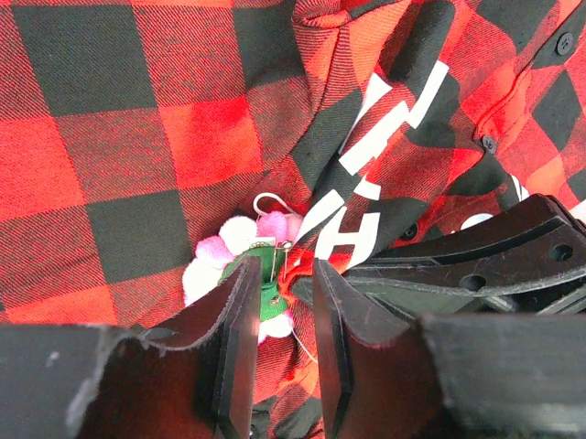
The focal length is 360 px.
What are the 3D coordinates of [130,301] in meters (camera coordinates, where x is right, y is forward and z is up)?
(-0.074, 0.161, -0.036)

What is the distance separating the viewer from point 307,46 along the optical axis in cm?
13.2

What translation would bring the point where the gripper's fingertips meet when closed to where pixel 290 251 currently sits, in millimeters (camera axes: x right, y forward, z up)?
(2, 17, 5)

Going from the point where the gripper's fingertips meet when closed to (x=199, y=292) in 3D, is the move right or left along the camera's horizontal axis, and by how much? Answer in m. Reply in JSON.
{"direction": "left", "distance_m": 0.040}

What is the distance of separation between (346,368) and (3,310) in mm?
151

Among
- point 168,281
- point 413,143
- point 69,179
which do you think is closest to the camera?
point 69,179

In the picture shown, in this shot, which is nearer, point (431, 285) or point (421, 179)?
point (431, 285)

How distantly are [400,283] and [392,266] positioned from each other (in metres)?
0.010

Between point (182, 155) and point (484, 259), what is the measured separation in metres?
0.137

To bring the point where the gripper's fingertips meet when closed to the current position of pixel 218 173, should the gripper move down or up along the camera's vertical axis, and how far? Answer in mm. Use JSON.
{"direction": "up", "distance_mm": 40}

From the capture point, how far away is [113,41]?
13.3 centimetres

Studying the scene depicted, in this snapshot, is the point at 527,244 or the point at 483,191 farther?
the point at 483,191

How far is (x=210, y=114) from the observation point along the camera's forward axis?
153 mm

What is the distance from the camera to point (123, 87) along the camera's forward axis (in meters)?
0.139

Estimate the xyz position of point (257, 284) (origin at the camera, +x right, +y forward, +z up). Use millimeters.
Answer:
(-12, 124, -22)

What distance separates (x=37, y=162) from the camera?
135 millimetres

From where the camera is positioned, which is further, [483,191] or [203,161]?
[483,191]

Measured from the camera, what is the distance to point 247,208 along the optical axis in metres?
0.171

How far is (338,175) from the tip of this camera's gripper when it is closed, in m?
0.046

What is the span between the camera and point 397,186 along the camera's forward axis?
19.6cm

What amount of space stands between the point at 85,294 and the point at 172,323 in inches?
3.82

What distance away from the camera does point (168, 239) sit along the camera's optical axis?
16.1 cm

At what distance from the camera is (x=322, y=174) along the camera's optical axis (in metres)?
0.164

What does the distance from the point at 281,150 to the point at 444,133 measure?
10.2cm

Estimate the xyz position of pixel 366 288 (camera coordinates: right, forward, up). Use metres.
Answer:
(0.034, 0.170, -0.032)

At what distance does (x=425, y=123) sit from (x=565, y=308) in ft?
0.358

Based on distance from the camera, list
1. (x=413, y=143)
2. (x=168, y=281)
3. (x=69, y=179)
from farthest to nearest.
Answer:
(x=413, y=143), (x=168, y=281), (x=69, y=179)
